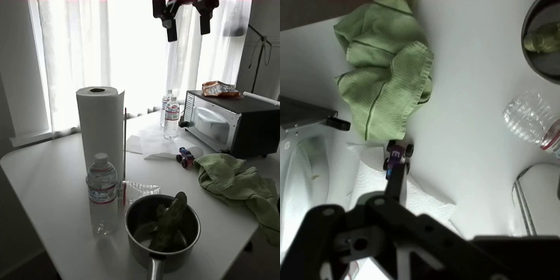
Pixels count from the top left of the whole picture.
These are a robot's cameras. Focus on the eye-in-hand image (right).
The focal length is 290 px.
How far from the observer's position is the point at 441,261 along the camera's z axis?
78mm

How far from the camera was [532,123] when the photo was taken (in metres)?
0.533

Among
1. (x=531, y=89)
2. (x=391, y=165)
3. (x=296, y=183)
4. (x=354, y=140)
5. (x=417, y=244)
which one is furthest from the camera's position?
(x=354, y=140)

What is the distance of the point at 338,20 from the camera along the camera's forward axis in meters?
0.565

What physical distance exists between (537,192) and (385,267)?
0.387m

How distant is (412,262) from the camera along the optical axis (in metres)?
0.099

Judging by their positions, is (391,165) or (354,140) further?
(354,140)

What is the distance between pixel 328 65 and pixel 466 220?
43.4 cm

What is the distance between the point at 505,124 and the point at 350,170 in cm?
34.5

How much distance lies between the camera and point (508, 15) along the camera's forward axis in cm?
50.7

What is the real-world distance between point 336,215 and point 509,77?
48.9cm

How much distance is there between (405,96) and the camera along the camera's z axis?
498mm

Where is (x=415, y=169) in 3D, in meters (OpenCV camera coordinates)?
(-0.008, 0.063, 0.606)

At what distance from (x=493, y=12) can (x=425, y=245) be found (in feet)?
1.696

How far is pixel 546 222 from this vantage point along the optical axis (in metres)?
0.362

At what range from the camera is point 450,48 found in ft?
1.772

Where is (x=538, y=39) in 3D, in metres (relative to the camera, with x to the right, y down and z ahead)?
(0.180, -0.152, 0.426)

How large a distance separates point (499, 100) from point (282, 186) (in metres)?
0.410

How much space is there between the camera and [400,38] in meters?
0.509

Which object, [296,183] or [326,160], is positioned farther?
[326,160]

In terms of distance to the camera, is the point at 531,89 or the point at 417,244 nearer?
the point at 417,244

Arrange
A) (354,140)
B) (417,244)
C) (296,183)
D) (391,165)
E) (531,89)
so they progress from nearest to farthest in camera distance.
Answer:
1. (417,244)
2. (296,183)
3. (531,89)
4. (391,165)
5. (354,140)

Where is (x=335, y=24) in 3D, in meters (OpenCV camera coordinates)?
(-0.154, -0.212, 0.531)
